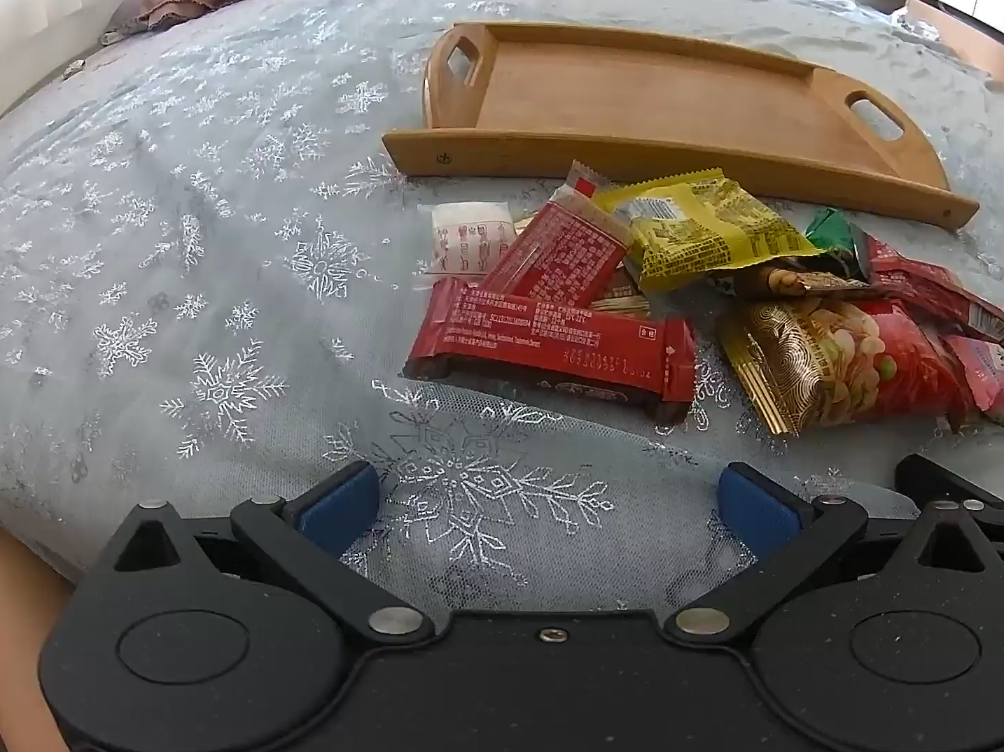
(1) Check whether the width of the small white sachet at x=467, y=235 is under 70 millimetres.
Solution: yes
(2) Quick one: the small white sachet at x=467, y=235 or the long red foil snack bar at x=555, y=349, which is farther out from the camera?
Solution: the small white sachet
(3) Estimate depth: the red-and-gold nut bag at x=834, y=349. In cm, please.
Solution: approximately 14.3 centimetres
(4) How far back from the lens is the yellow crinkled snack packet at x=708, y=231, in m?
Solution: approximately 0.189 metres
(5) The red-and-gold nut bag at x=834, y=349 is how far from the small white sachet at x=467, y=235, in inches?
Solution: approximately 5.3 inches
